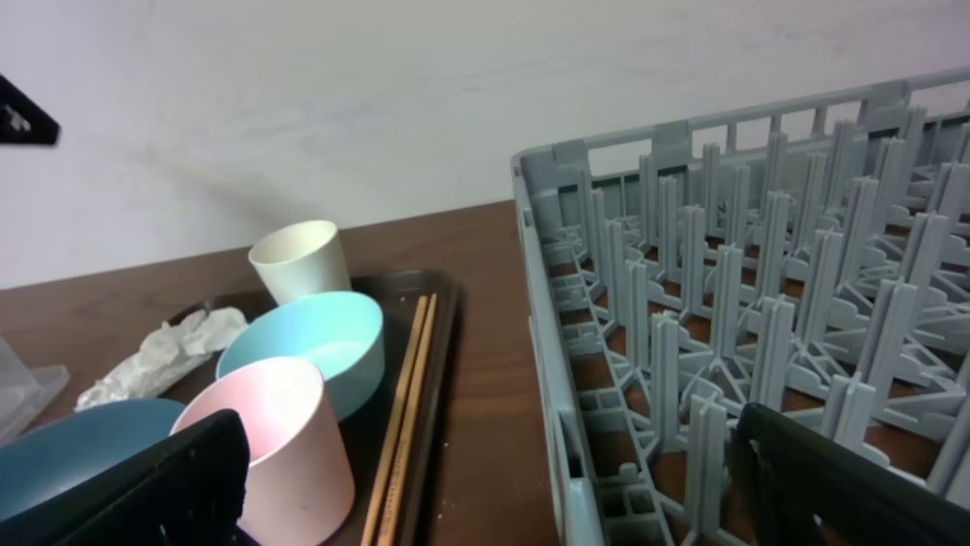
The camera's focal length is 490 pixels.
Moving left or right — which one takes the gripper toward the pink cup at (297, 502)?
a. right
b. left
b
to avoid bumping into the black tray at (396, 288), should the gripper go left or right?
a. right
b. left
a
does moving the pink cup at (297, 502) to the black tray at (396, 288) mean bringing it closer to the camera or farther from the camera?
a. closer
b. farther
b
